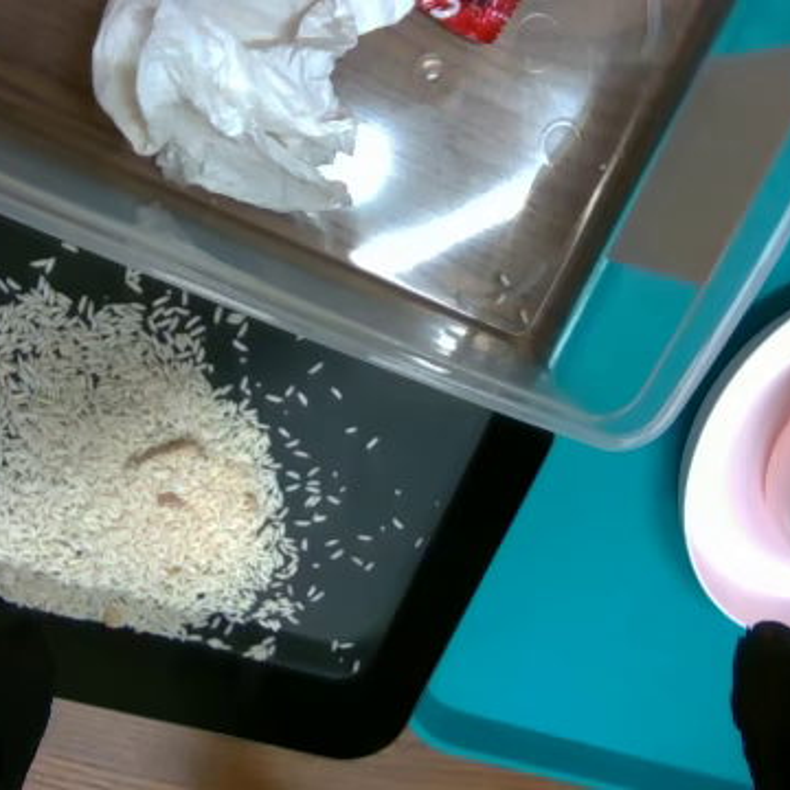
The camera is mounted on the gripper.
1. Test item: indicate whether the teal tray at (578,692) is located left or right of the gripper. Answer in a sentence.
For alignment with the teal tray at (578,692), the direction of travel is right.
2. How far in front of the end effector tip, along its axis, is the teal tray at (578,692)? Answer in a sentence.
To be level with the teal tray at (578,692), the gripper must still advance 195mm.
